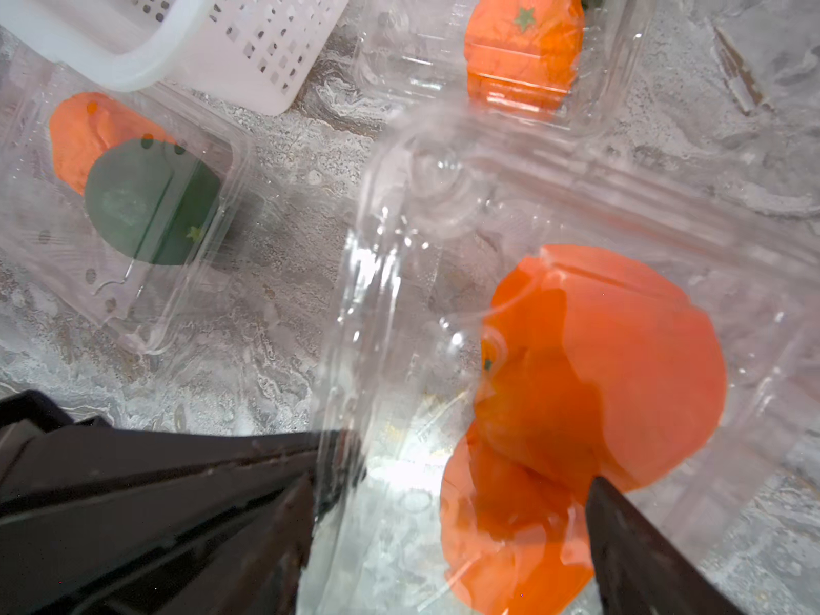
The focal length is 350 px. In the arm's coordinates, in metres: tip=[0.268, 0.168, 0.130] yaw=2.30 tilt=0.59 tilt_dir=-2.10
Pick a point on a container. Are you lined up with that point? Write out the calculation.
Container: pixel (476, 190)
Where the gripper would land: (484, 409)
Error right in the image ≈ -0.004 m
Error up in the image ≈ 0.128 m
Image right, in the arm's axes = (cos(yaw), sin(yaw)) = (cos(2.30), sin(2.30)) = (-0.666, 0.746)
Image up, in the arm's axes = (-sin(yaw), cos(yaw)) = (-0.746, -0.666)
Move = error right × image right + error up × image up = -0.004 × (-0.666, 0.746) + 0.128 × (-0.746, -0.666) = (-0.093, -0.088) m
New position = tip + move = (0.268, 0.168) + (-0.093, -0.088) = (0.175, 0.080) m
Length of the move = √((-0.093)² + (-0.088)²) = 0.128 m
Lined up (within 0.02 m)? 0.128 ≥ 0.02, so no
